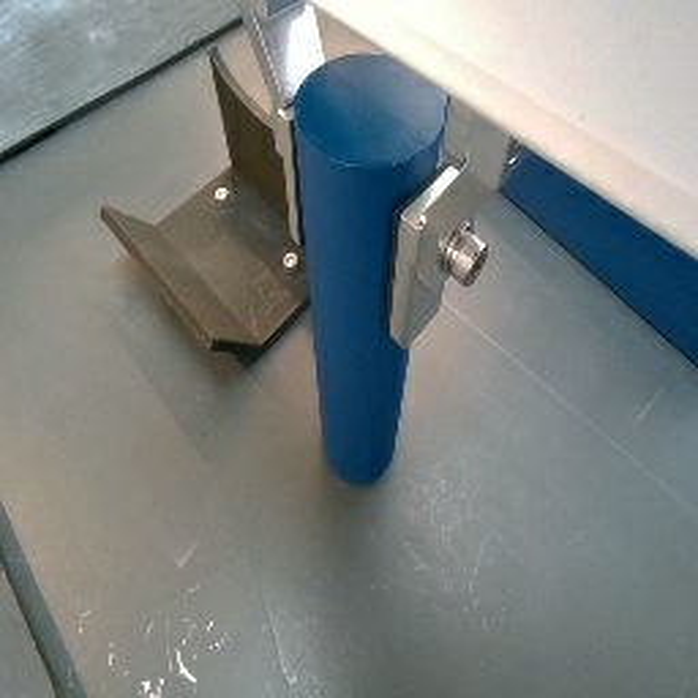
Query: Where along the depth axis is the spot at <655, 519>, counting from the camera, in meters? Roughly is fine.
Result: 0.21m
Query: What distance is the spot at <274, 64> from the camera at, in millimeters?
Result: 124mm
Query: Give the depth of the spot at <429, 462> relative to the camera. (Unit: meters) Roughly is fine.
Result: 0.23m
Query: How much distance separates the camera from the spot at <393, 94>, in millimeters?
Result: 115mm
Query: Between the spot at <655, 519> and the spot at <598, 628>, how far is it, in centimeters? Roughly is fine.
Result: 6cm
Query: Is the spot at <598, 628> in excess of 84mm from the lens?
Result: Yes
